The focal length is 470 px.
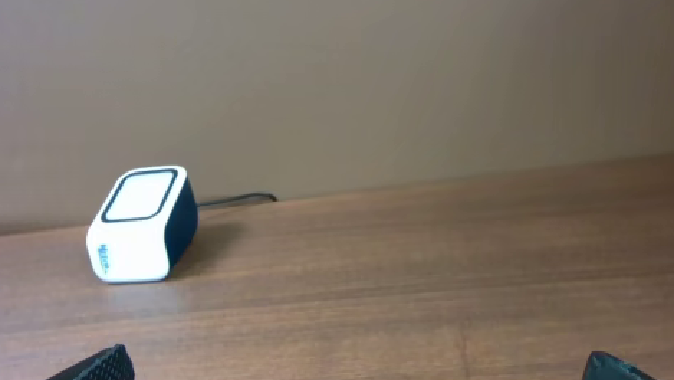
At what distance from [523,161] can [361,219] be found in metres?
0.24

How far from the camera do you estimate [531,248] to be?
1.475ft

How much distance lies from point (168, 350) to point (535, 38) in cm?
51.7

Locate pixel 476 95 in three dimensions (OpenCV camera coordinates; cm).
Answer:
(17.6, -11.8, 58.2)

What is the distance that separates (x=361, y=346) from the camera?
0.36 m

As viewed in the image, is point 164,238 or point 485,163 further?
point 485,163

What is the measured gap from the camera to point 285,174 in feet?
2.10

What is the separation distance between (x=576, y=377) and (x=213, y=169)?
0.50m

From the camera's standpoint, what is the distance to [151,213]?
502mm

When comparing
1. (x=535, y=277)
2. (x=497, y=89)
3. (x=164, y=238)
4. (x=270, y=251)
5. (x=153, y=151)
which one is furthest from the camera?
(x=153, y=151)

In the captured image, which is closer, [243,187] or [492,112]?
[492,112]

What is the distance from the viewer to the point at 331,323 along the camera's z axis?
15.44 inches

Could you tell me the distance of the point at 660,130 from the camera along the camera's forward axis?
59.0cm

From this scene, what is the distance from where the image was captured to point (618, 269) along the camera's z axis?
1.308 ft

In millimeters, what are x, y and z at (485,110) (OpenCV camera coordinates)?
(189, -102, 589)

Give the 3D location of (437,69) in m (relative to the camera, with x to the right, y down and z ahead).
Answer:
(0.124, -0.147, 0.572)

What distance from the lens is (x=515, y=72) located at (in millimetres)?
568

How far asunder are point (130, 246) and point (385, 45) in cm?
36.6

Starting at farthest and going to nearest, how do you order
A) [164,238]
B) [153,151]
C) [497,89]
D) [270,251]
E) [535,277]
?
[153,151] → [497,89] → [270,251] → [164,238] → [535,277]

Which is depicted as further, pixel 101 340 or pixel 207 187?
pixel 207 187

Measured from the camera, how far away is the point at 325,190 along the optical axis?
646 millimetres

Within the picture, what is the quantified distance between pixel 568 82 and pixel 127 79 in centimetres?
55.1

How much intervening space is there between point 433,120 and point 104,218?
40.3 cm
